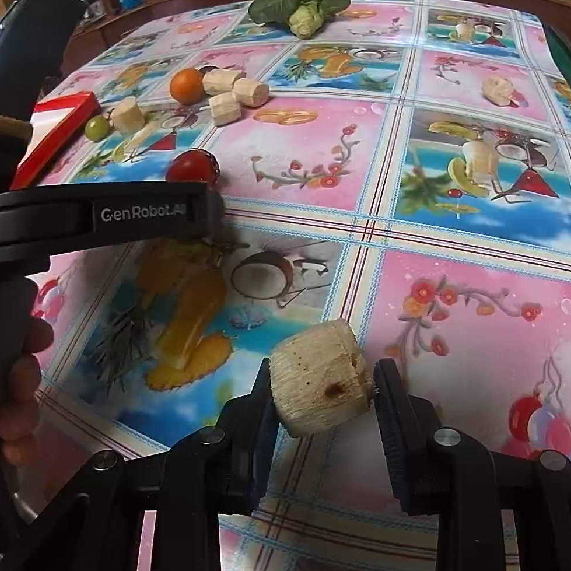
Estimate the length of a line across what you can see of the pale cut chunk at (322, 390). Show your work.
Real span ≈ 3.1 cm
Edges: (300, 332), (337, 426)
Apparent span = √((337 − 300)² + (426 − 332)²) = 101 px
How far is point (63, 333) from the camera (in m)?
0.17
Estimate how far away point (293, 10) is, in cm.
35.2
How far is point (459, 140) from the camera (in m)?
0.23
